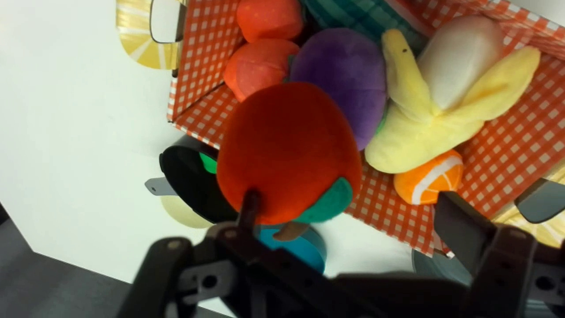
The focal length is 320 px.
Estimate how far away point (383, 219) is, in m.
0.275
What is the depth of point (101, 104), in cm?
43.3
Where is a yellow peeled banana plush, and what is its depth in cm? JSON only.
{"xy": [419, 137], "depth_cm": 21.3}
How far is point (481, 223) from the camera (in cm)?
12.5
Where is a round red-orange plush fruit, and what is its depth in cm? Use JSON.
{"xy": [289, 145], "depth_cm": 15.2}
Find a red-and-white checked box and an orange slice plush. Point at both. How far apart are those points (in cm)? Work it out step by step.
Red-and-white checked box: at (203, 49), depth ≈ 25.7 cm
Orange slice plush: at (428, 179), depth ≈ 25.2 cm
Gap in the image plane ≈ 20.4 cm
Depth gap = 25.7 − 25.2 = 0.5 cm
Distance = √(gap in the image plane² + depth gap²) = √(20.4² + 0.5²) = 20.4 cm
